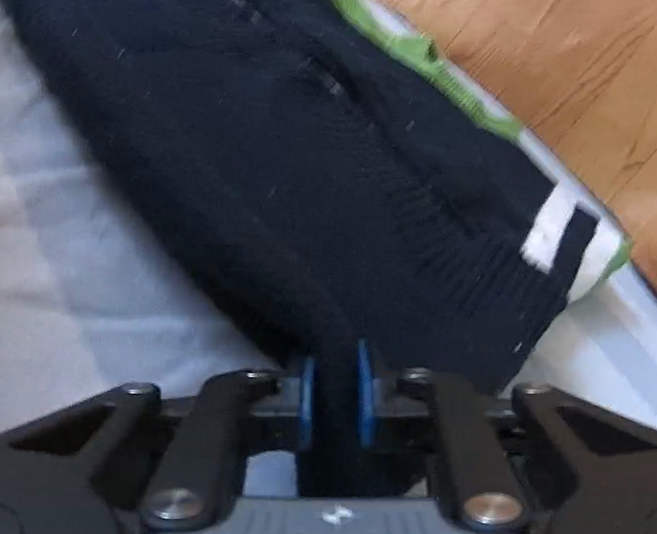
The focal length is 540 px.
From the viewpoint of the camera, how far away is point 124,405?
8.4cm

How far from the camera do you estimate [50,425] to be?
0.251 feet

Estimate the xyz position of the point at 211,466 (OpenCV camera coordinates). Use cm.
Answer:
(-1.5, 2.6, 6.6)

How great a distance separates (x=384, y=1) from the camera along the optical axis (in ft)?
1.98

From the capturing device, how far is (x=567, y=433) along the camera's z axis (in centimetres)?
7.3

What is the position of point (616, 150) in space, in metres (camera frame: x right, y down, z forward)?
(0.270, -0.107, 0.442)

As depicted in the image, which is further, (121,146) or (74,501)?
(121,146)

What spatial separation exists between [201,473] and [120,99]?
0.14m

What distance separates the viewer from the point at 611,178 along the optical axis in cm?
44.7

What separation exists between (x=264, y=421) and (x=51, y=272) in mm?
103

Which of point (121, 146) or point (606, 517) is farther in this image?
point (121, 146)

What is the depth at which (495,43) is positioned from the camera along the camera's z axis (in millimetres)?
540

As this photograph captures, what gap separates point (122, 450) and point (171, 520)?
0.063 ft

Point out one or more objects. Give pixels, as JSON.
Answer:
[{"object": "sweater", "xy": [275, 135]}]

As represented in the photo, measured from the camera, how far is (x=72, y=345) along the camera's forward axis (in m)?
0.14

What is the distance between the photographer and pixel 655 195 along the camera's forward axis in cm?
42.3

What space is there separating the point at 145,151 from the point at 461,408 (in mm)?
125

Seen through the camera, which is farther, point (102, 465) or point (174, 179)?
point (174, 179)
